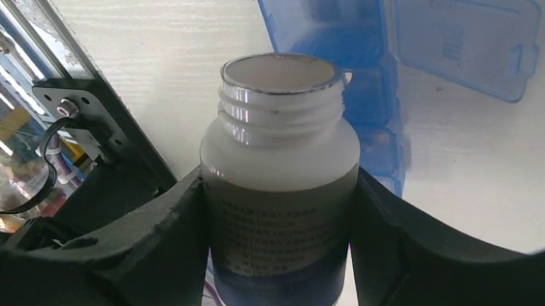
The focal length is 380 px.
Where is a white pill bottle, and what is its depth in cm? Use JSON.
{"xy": [279, 148], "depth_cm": 10.2}
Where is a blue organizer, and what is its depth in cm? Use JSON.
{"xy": [471, 37], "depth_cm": 11.1}
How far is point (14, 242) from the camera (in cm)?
21.8
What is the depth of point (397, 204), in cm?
9.9
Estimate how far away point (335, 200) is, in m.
0.11
